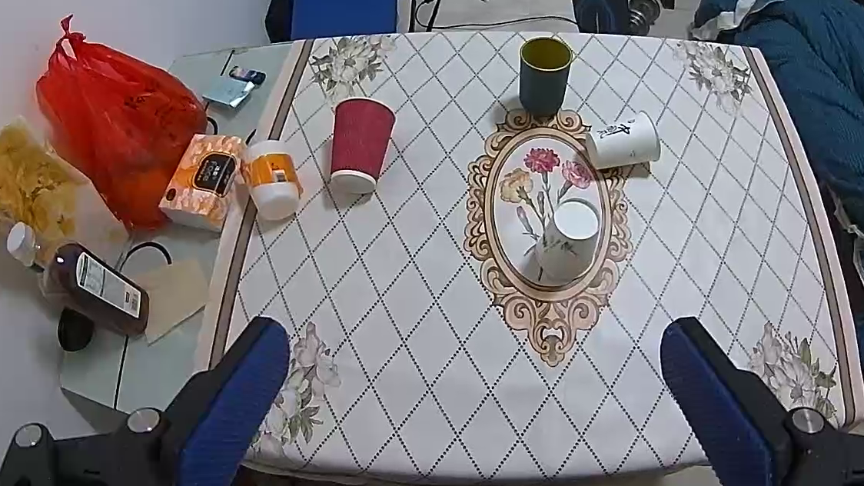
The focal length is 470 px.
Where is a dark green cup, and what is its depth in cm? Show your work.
Pixel: (543, 55)
Opposite edges: (544, 116), (547, 37)
Span in the image = √((547 - 544)² + (116 - 37)²) = 79 px
Physical span ≈ 11.9 cm
Distance from the camera = focal length × physical span / span in the image = 470 × 11.9 / 79 = 70.8 cm
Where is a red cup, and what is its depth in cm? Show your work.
Pixel: (363, 121)
Opposite edges: (353, 193), (367, 99)
Span in the image = √((367 - 353)² + (193 - 99)²) = 95 px
Physical span ≈ 13.3 cm
Distance from the camera = focal length × physical span / span in the image = 470 × 13.3 / 95 = 65.8 cm
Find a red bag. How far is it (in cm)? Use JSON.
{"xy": [121, 118], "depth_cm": 56.3}
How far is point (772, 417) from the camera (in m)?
0.072
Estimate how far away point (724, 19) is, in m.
1.618
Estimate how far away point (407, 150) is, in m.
0.700
